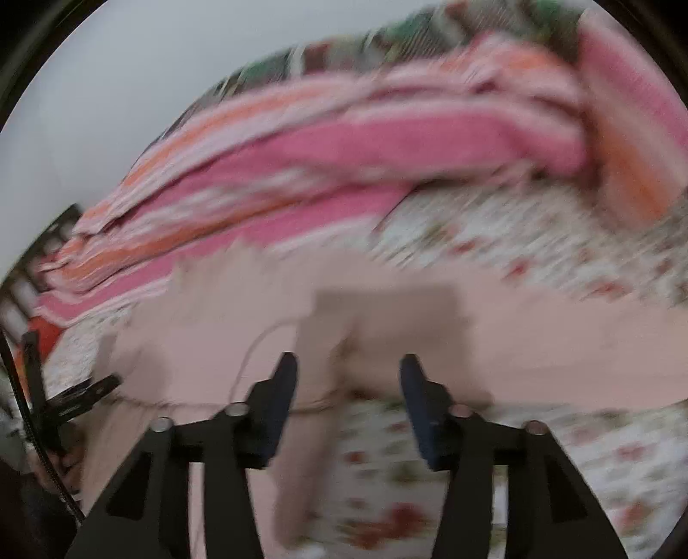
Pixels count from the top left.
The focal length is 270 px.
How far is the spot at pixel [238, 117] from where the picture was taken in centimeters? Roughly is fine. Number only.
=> 29
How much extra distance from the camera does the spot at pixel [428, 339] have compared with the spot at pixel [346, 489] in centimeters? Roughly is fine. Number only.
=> 6
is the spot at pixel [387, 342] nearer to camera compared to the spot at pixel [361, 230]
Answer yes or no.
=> yes
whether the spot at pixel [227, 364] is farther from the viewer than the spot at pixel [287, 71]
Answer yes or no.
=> no
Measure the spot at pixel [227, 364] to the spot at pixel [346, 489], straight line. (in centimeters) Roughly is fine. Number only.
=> 13
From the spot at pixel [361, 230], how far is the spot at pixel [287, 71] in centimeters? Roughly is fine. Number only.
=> 33
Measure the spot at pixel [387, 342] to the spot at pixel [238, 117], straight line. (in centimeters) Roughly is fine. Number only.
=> 35
